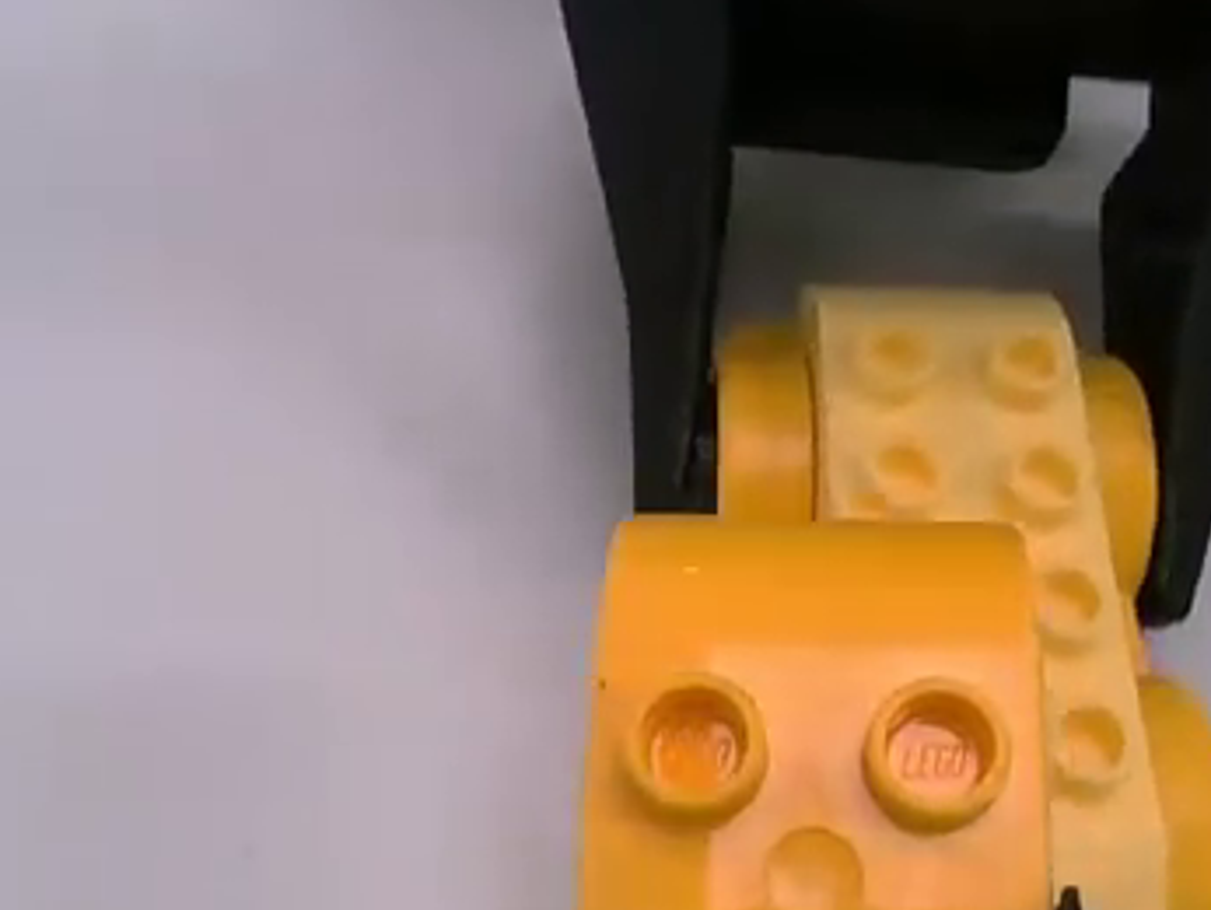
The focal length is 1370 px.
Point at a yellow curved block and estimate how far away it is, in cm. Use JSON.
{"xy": [761, 365], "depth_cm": 17.5}
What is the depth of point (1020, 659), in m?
0.098
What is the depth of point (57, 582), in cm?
18.4
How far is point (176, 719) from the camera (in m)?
0.176
